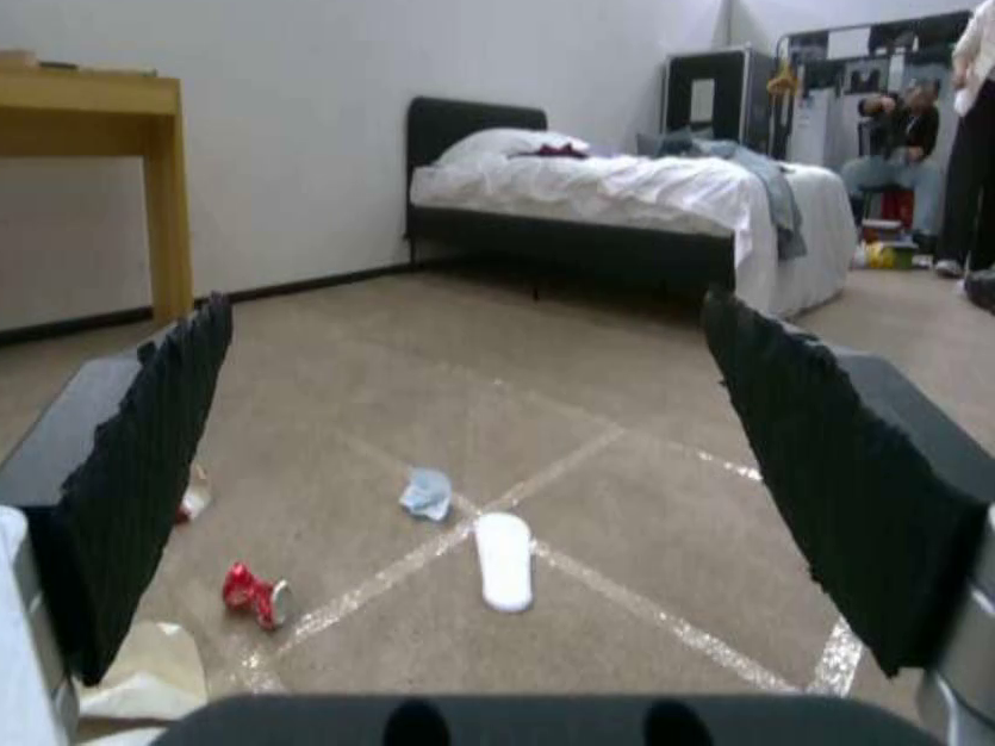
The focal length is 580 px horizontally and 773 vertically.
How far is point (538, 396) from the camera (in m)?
1.869
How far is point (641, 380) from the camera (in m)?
2.006
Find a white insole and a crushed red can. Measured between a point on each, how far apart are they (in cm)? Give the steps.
White insole: at (501, 533), depth ≈ 118.0 cm
Crushed red can: at (246, 595), depth ≈ 96.3 cm
Difference across the image ≈ 45.1 cm
Depth difference = 118.0 - 96.3 = 21.7 cm
Straight-line distance = sqrt(difference across the image^2 + depth difference^2) = sqrt(45.1^2 + 21.7^2) = 50.0 cm
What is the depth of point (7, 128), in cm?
213.8
